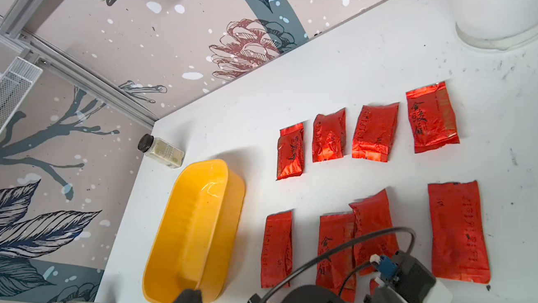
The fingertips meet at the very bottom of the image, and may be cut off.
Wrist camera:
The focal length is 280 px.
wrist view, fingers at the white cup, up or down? up
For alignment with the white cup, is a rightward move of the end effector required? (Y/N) Y.
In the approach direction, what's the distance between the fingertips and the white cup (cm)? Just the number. 31.3
